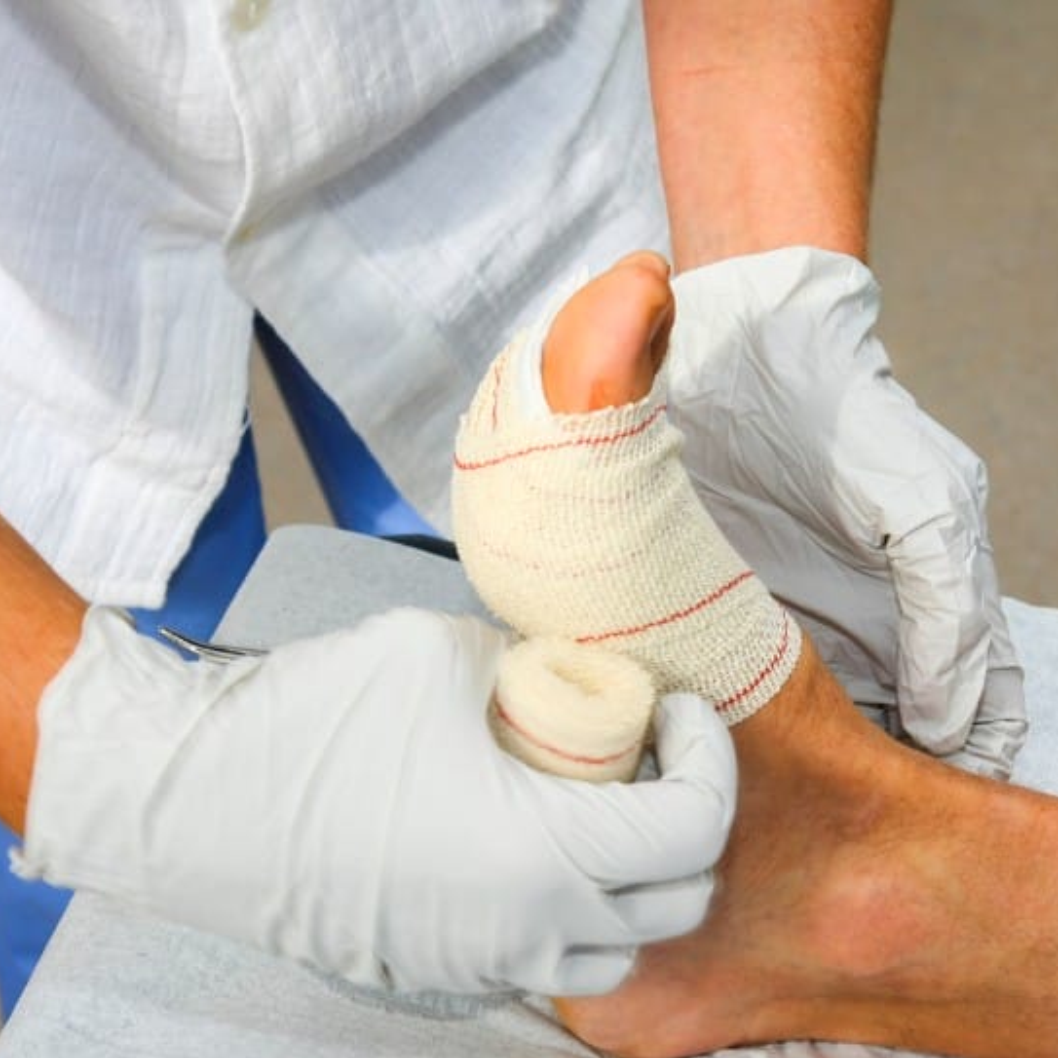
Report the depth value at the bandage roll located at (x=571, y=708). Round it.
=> approximately 73 cm
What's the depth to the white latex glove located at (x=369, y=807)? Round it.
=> approximately 72 cm
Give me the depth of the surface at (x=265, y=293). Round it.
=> approximately 94 cm
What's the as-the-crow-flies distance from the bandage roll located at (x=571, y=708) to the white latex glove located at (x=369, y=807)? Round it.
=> approximately 6 cm
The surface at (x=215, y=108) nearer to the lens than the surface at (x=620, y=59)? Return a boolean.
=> true
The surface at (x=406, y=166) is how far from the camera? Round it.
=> approximately 96 cm
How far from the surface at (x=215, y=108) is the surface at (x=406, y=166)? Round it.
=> approximately 10 cm
